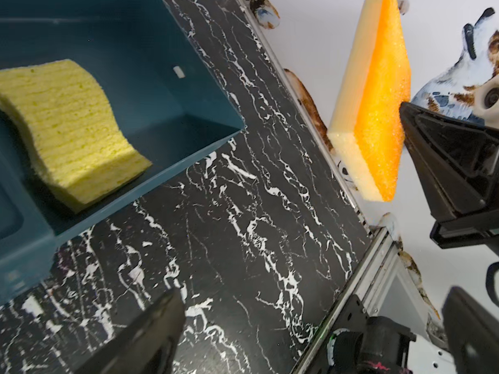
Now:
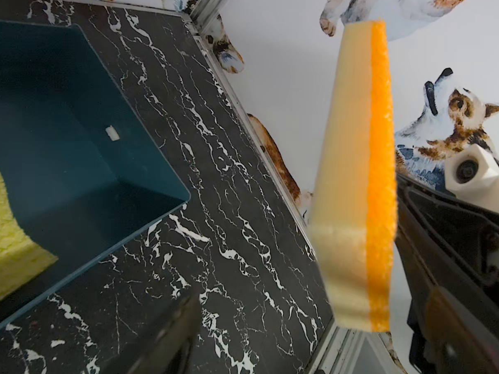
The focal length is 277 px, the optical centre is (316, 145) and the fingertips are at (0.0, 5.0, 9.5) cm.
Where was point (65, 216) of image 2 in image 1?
[150, 138]
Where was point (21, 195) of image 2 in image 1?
[118, 118]
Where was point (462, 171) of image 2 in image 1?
[489, 98]
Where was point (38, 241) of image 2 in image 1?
[137, 149]
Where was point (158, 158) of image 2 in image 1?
[218, 93]
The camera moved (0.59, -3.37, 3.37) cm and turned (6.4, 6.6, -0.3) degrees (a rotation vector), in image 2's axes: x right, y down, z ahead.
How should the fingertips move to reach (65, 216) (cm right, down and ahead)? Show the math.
Match in image 1: (150, 138)
Lens distortion: small, but non-square pixels can throw off triangulation
Depth by eye ≈ 23.4 cm
Right of the camera ≈ -21.2 cm
Down from the camera ≈ 5.7 cm
From the fingertips = (right, down, depth) - fingertips = (-21.2, 5.7, 23.4) - (0.0, 5.0, 9.5) = (-21.2, 0.7, 13.9) cm
Between the fingers? no
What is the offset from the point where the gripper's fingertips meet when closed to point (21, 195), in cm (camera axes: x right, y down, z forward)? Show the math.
Match in image 1: (118, 118)
Lens distortion: small, but non-square pixels can throw off triangulation
Depth by eye ≈ 21.8 cm
Right of the camera ≈ -23.3 cm
Down from the camera ≈ 3.7 cm
From the fingertips = (right, down, depth) - fingertips = (-23.3, 3.7, 21.8) - (0.0, 5.0, 9.5) = (-23.3, -1.3, 12.3) cm
Between the fingers? no
